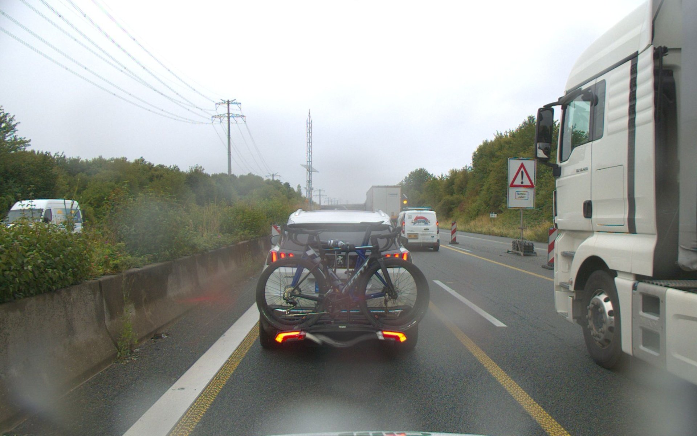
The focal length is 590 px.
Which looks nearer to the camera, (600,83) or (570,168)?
(600,83)

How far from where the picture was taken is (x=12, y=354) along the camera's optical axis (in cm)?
444

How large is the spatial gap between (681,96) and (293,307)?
398cm

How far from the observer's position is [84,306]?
5.70m

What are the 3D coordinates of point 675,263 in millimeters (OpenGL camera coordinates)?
(2729, -395, -4977)

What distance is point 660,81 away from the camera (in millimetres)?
5005

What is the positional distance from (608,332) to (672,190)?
1.73 m

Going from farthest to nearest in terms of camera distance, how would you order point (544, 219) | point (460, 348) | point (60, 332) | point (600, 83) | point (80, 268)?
point (544, 219) → point (460, 348) → point (600, 83) → point (80, 268) → point (60, 332)

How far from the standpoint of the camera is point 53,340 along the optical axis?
16.7 ft

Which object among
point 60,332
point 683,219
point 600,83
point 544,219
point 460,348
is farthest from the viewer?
point 544,219

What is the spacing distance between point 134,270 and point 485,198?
72.2 metres

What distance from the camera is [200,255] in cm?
1047

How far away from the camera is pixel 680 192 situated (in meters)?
4.77

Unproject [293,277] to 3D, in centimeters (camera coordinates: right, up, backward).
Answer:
(-64, -64, -618)

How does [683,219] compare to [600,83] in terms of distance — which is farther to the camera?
[600,83]

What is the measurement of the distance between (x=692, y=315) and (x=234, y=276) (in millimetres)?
10049

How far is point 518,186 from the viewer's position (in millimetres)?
24472

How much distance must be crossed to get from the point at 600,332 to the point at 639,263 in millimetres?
1154

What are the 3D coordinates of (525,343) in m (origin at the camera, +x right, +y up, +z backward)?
(2.09, -1.51, -7.17)

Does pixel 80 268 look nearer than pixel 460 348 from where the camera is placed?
Yes

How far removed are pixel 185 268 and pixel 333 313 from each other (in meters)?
4.65

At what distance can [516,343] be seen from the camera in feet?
23.5

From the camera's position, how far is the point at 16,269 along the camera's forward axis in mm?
4626
